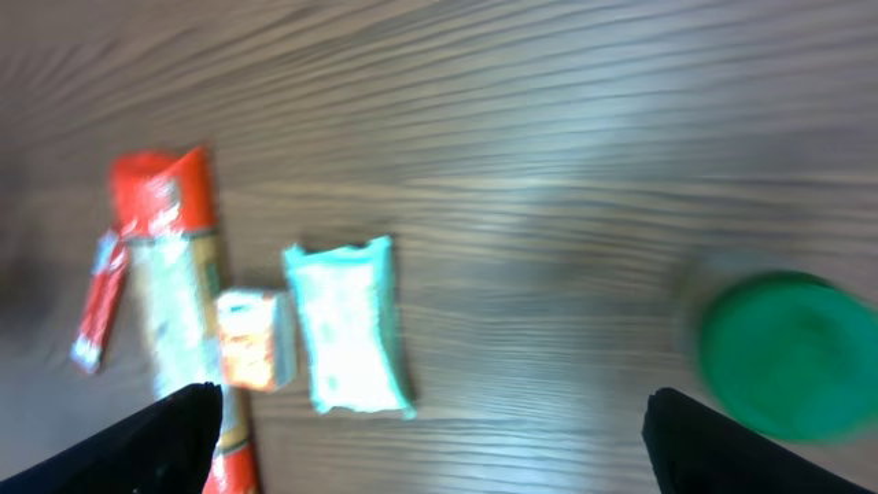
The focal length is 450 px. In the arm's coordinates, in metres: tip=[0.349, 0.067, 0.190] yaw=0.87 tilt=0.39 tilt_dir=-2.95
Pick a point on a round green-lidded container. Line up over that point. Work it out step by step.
Round green-lidded container: pixel (785, 343)
Where the gripper would land: (531, 245)
Error right in the picture ≈ 0.107 m
Error up in the picture ≈ -0.015 m
Picture right, in the arm's axes = (cos(yaw), sin(yaw)) = (cos(0.87), sin(0.87)) = (0.645, 0.764)
Picture up, in the arm's axes = (-sin(yaw), cos(yaw)) = (-0.764, 0.645)
Move = error right · picture right + error up · picture up = 0.107 · (0.645, 0.764) + (-0.015) · (-0.764, 0.645) = (0.080, 0.072) m
New position = tip + move = (0.349, 0.067) + (0.080, 0.072) = (0.429, 0.139) m
Distance to move = √(0.080² + 0.072²) = 0.108 m
Already lined up (within 0.02 m)? 0.108 ≥ 0.02, so no
